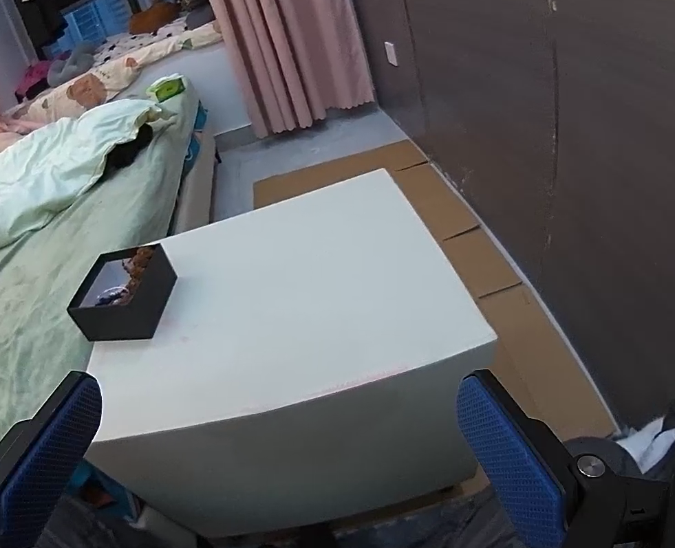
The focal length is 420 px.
Find how much deeper point column 161, row 194 is than point column 590, row 522 in this image.
approx. 85.4 cm

Depth reading at point column 519, row 94?
approx. 76.0 cm

which one closer to camera, point column 357, row 450 or point column 148, row 200?
point column 357, row 450

What distance is point column 621, row 408 from the camera at?
approx. 64.4 cm

